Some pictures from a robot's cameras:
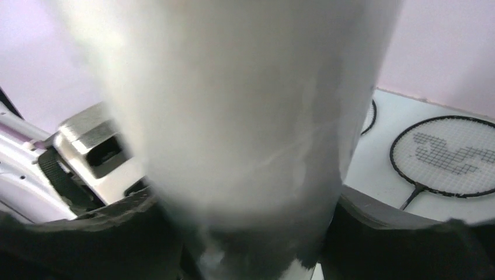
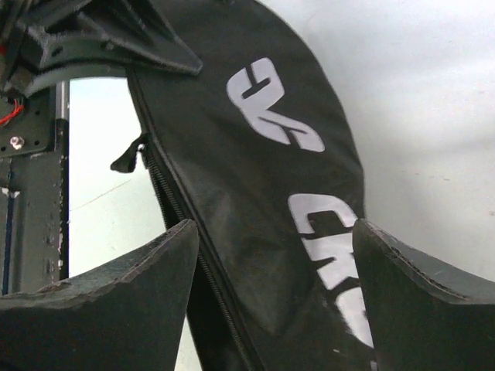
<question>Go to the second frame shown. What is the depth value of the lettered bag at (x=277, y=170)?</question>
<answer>272 millimetres</answer>
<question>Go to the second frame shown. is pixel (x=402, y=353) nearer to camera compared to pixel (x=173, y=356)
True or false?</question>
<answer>true</answer>
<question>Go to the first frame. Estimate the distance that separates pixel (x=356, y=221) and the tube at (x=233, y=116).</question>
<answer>52 millimetres</answer>
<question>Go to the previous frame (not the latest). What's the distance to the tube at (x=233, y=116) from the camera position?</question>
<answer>57 millimetres</answer>
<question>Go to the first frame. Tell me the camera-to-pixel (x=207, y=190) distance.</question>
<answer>73 millimetres</answer>
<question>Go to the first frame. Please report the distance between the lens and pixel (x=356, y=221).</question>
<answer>77 millimetres</answer>
